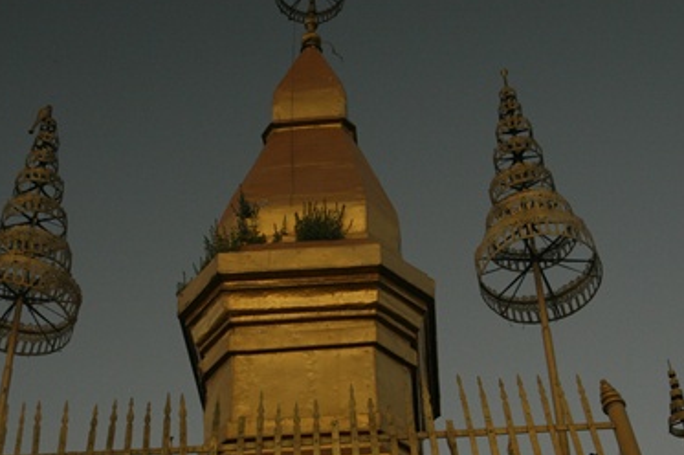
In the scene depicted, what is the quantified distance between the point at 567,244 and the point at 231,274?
13.0ft

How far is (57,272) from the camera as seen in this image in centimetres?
1213

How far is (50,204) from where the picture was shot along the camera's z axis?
12.6m

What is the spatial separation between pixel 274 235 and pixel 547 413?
489cm

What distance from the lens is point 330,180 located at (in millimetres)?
11741

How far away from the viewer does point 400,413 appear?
9873 mm

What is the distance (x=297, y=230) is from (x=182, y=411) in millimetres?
4204

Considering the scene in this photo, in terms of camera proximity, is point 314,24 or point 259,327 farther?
point 314,24

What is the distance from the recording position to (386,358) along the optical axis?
10057 mm

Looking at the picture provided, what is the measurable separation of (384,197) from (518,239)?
1531mm

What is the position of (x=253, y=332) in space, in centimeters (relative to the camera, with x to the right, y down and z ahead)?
(-83, 99, 1009)

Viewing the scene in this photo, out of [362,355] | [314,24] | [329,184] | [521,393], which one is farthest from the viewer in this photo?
[314,24]

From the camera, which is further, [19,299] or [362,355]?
[19,299]

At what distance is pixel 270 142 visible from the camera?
12.9 meters

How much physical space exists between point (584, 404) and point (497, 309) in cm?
587

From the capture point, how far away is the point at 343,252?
10222 mm

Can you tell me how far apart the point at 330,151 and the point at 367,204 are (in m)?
1.34

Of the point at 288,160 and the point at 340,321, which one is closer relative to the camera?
the point at 340,321

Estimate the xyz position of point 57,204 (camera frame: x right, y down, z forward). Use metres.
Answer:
(-3.37, -0.27, 12.70)

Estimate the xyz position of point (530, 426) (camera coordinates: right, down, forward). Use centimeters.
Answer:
(116, 122, 661)

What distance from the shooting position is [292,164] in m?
12.2

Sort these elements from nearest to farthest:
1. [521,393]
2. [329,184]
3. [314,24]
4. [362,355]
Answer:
1. [521,393]
2. [362,355]
3. [329,184]
4. [314,24]

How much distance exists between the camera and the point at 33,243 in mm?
12201
